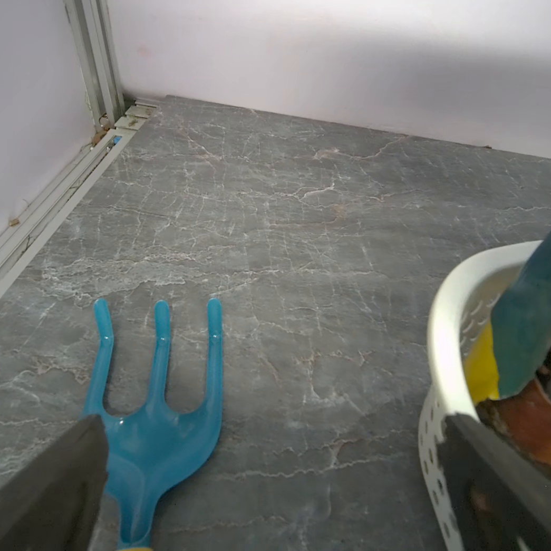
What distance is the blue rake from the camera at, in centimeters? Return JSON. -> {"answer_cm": 17.6}
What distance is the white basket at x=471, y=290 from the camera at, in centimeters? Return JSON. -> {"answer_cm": 15.3}
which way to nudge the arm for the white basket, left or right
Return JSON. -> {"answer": "right"}
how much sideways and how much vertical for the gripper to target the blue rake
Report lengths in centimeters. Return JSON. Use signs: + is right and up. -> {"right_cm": -5.3, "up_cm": -7.9}
